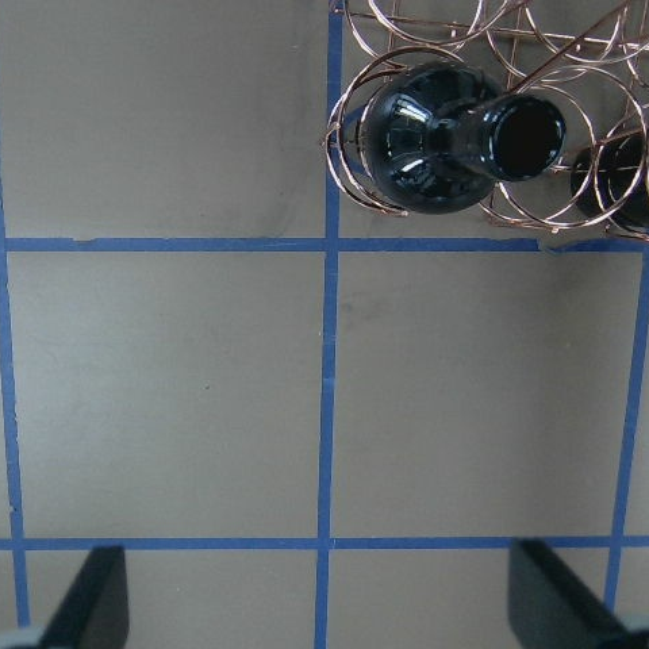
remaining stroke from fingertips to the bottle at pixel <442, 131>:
11 cm
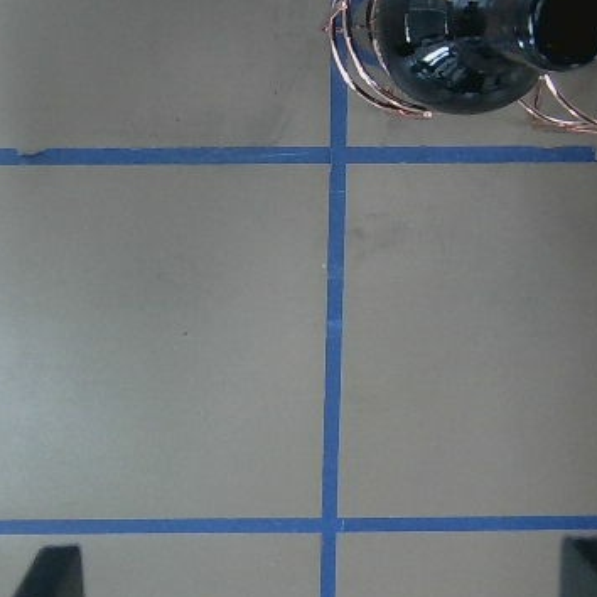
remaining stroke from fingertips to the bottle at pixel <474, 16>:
11 cm
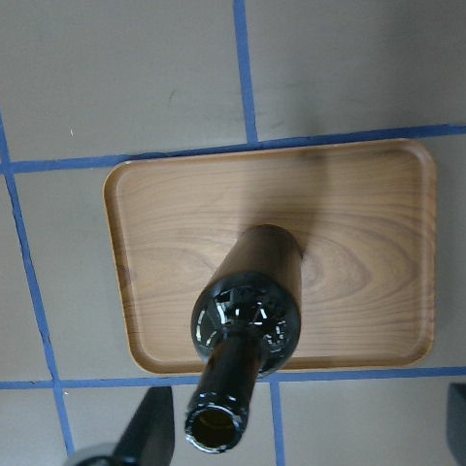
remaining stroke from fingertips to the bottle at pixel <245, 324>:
10 cm
